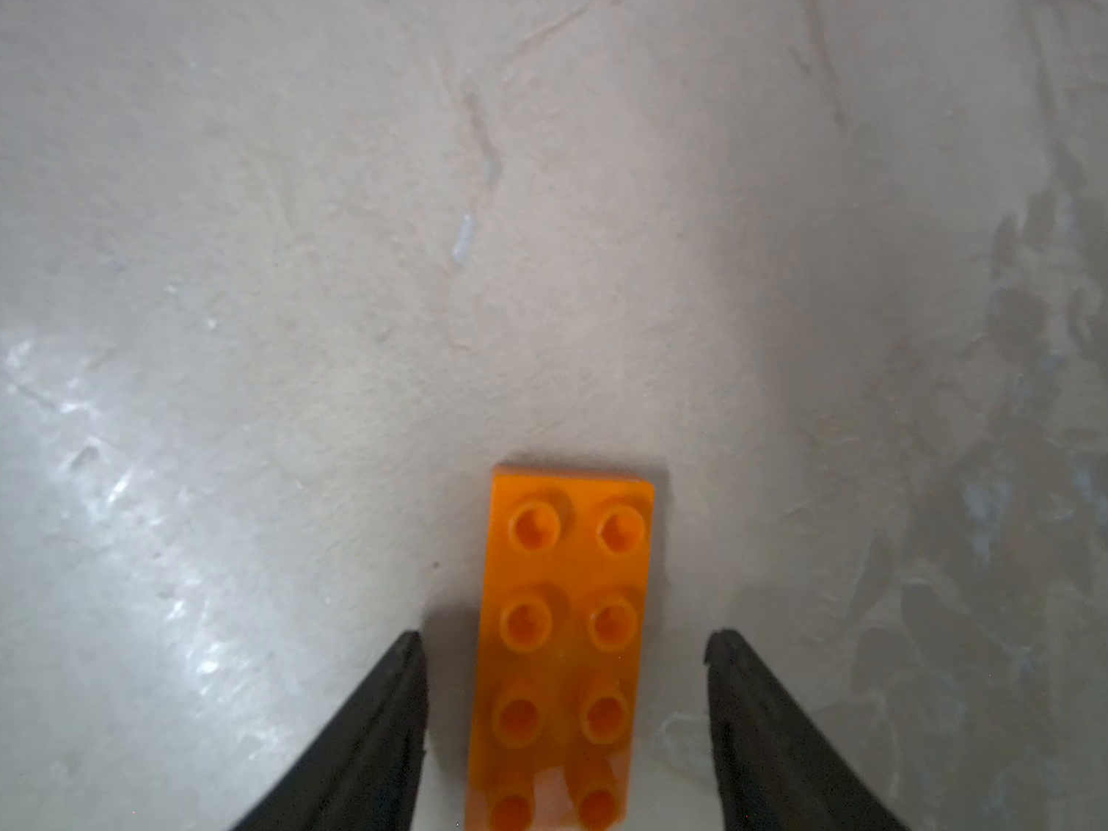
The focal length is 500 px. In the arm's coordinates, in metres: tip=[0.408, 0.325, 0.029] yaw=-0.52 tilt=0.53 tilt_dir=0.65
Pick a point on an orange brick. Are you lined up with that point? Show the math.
Orange brick: at (570, 523)
Where the gripper would land: (572, 669)
Offset right in the picture ~ -0.002 m
Offset up in the picture ~ 0.027 m
Picture right, in the arm's axes = (cos(yaw), sin(yaw)) = (cos(-0.52), sin(-0.52)) = (0.868, -0.497)
Picture up, in the arm's axes = (-sin(yaw), cos(yaw)) = (0.497, 0.868)
Move = offset right * picture right + offset up * picture up = -0.002 * (0.868, -0.497) + 0.027 * (0.497, 0.868) = (0.012, 0.024) m
Goal = tip + move = (0.408, 0.325) + (0.012, 0.024) = (0.420, 0.349) m
Distance to move = sqrt(0.012**2 + 0.024**2) = 0.027 m
Lined up (within 0.02 m)? 0.027 >= 0.02, so no
